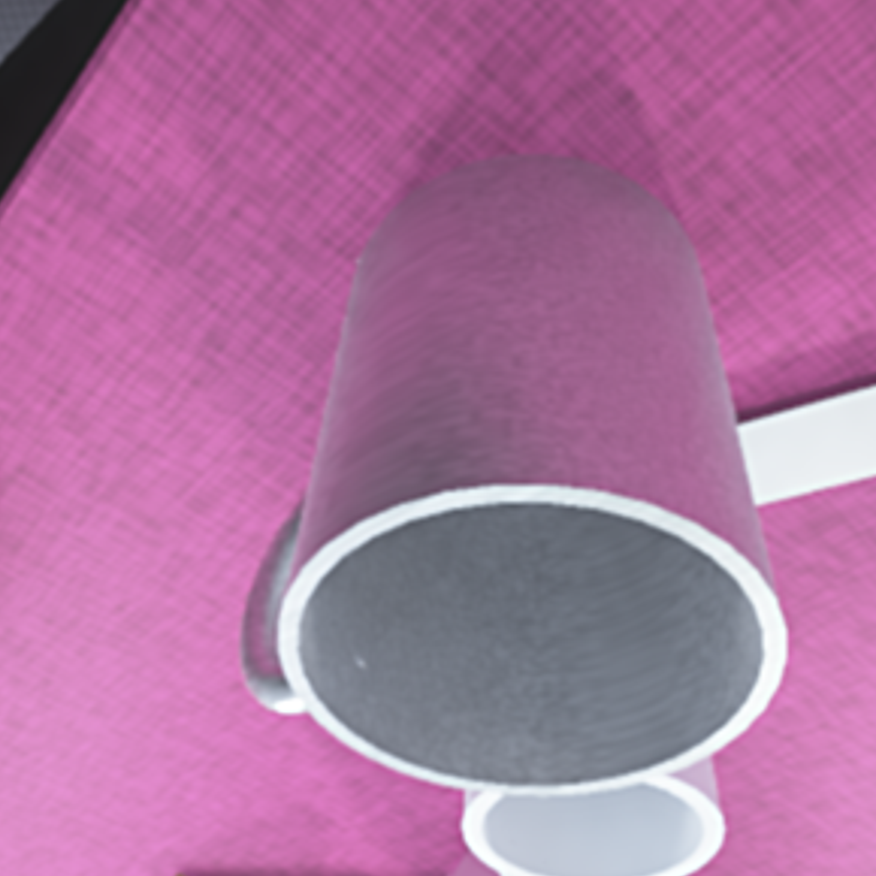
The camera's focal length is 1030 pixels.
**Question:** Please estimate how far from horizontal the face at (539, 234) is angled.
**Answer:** 90 degrees

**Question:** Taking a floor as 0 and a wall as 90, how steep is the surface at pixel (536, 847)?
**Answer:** 89 degrees

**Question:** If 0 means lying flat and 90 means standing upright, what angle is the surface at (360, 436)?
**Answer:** 90 degrees

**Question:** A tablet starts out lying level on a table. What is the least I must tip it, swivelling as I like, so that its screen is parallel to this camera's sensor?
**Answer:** 41 degrees

